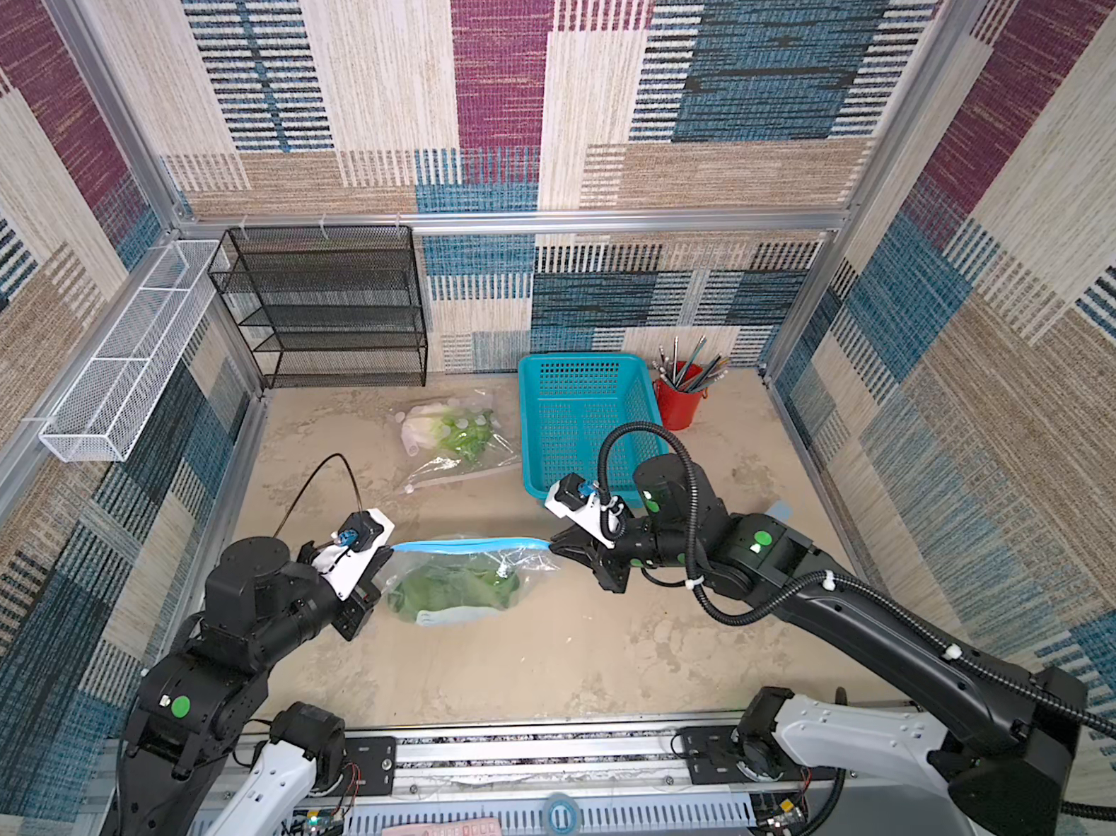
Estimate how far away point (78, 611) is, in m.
0.734
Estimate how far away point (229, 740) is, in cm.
43.3
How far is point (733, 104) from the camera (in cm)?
82.9
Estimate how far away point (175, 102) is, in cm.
80.7
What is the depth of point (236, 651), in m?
0.460
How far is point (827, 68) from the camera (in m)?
0.791
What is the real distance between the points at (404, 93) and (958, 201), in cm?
80.8
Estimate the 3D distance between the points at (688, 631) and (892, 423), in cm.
48.7
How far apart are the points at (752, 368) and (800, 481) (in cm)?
32.0
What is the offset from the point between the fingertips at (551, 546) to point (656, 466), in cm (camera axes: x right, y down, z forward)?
9.6, -11.5, -13.6
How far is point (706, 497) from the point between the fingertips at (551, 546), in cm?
23.1
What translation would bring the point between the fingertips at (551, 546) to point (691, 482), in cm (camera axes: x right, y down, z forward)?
11.7, -10.2, -17.9
